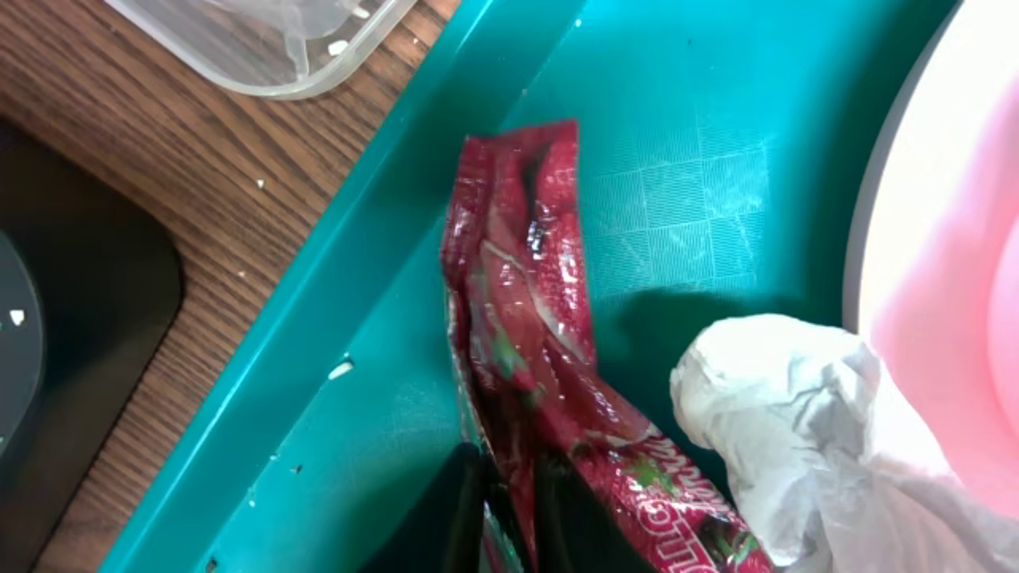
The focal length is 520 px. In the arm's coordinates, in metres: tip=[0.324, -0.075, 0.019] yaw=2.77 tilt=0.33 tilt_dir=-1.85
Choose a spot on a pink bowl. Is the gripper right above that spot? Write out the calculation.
Pink bowl: at (932, 261)
Where the gripper would land: (509, 422)
Offset right in the picture ≈ 0.078 m
Offset up in the picture ≈ 0.039 m
Picture right, in the arm's axes = (cos(yaw), sin(yaw)) = (cos(2.77), sin(2.77)) = (-0.932, 0.363)
Picture up, in the arm's axes = (-sin(yaw), cos(yaw)) = (-0.363, -0.932)
Move = offset right × picture right + offset up × picture up = 0.078 × (-0.932, 0.363) + 0.039 × (-0.363, -0.932) = (-0.087, -0.008) m
New position = tip + move = (0.324, -0.075) + (-0.087, -0.008) = (0.237, -0.083) m
Length of the move = √((-0.087)² + (-0.008)²) = 0.087 m
Lined up (within 0.02 m)? 0.087 ≥ 0.02, so no
